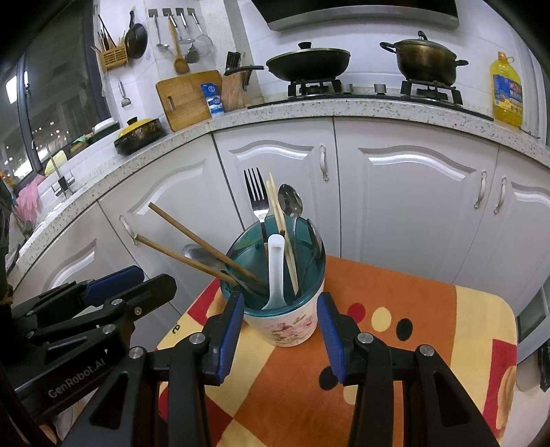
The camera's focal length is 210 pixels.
[INFO] distant one of the white plastic rice spoon seen at (275, 272), the yellow lid seen at (130, 128): yellow lid
[INFO] measured depth of the small blue-and-white carton seen at (215, 100) (cm): 85
[INFO] measured depth of the steel fork seen at (256, 198) (cm): 26
[INFO] the speckled stone counter seen at (275, 110) depth (cm): 49
[INFO] lens-to-wooden cutting board seen at (186, 98) distance (cm): 77
[INFO] lens-to-teal plastic insert seen at (285, 309) distance (cm): 19
